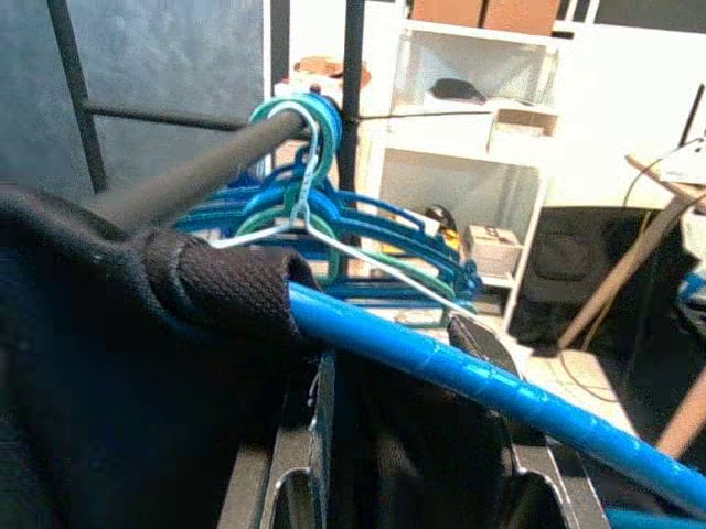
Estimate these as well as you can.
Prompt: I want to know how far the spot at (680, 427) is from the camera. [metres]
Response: 0.890 m

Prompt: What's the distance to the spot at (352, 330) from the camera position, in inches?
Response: 2.6 in

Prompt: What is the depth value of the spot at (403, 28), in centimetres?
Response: 119.6 cm

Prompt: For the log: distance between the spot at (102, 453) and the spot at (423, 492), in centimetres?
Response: 5.6 cm

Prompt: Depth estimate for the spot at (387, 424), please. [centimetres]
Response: 8.7 cm

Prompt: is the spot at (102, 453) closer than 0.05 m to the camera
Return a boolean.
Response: false

